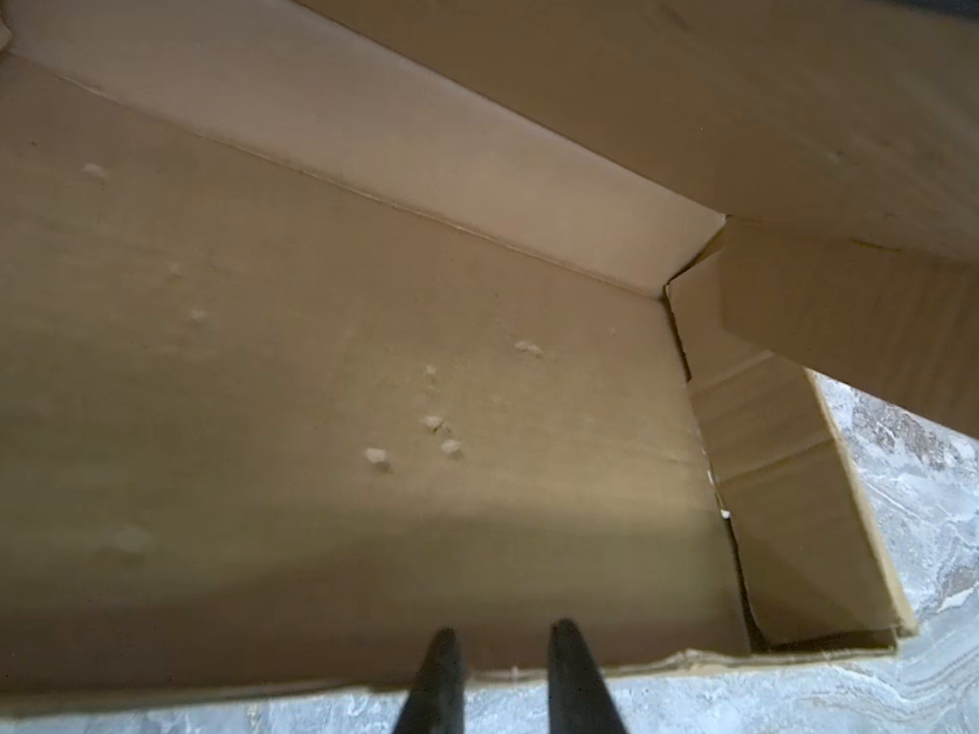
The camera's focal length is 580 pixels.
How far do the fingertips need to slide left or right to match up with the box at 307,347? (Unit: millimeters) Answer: left by 57
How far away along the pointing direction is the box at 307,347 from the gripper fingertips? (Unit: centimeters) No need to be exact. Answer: 9
